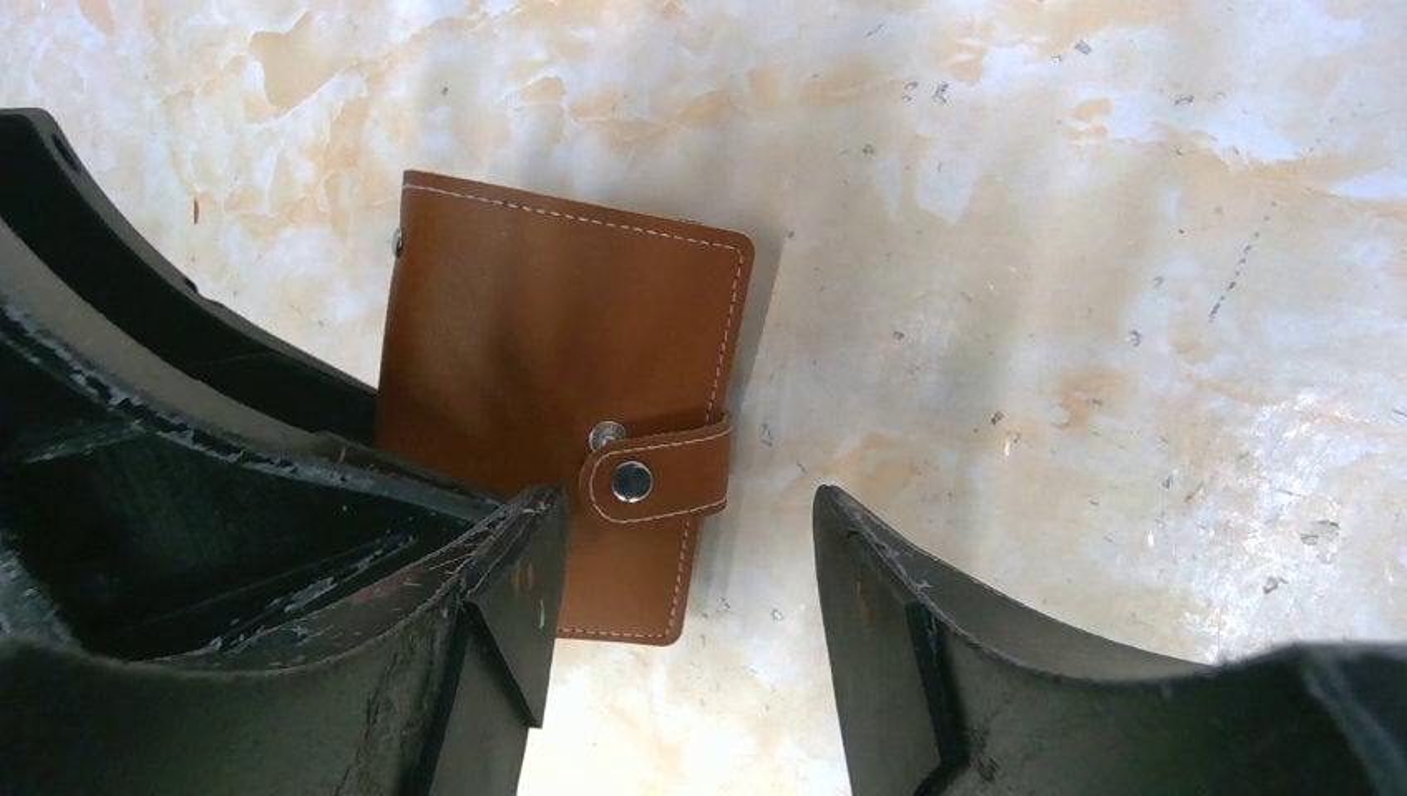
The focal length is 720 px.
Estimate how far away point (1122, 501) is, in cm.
15.1
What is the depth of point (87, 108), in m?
0.284
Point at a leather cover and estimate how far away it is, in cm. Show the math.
Location: (564, 315)
Opposite edges: (378, 390), (731, 433)
Apparent size = √((731 − 378)² + (433 − 390)²) = 356 px
True size ≈ 8.1 cm
Distance from the camera = focal length × true size / apparent size = 720 × 8.1 / 356 = 16.4 cm
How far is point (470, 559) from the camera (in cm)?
10.0
